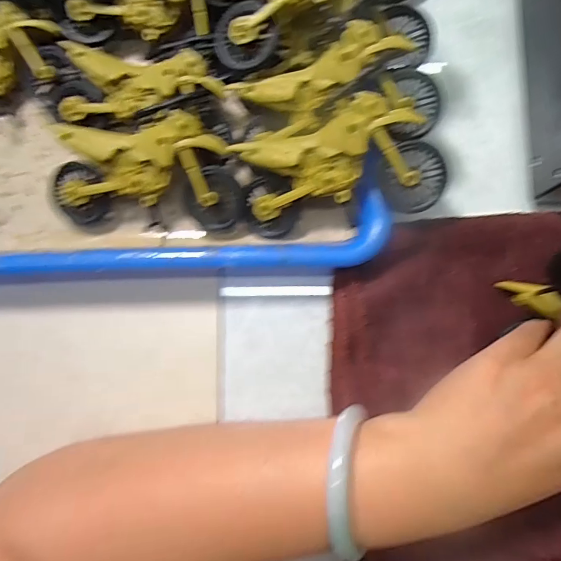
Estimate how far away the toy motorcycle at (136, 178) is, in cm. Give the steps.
Opposite edges: (51, 188), (240, 188)
True size ≈ 11.5 cm
Apparent size = 240 - 51 = 189 px
Focal length ≈ 410 px
Distance = focal length × true size / apparent size = 410 × 11.5 / 189 = 24.9 cm
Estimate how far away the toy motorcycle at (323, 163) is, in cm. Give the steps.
Opposite edges: (244, 211), (443, 160)
True size ≈ 11.6 cm
Apparent size = √((443 - 244)² + (211 - 160)²) = 205 px
Distance = focal length × true size / apparent size = 410 × 11.6 / 205 = 23.2 cm
